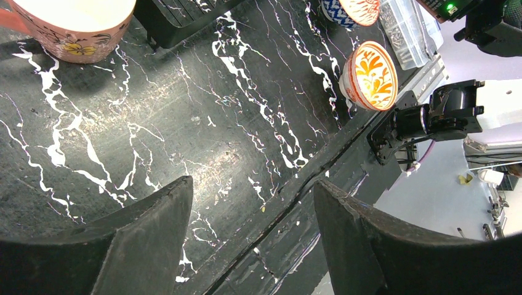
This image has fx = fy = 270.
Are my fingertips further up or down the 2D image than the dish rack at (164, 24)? down
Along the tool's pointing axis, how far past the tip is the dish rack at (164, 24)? approx. 0.179 meters
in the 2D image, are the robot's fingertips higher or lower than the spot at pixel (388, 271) higher
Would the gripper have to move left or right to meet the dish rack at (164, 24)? left
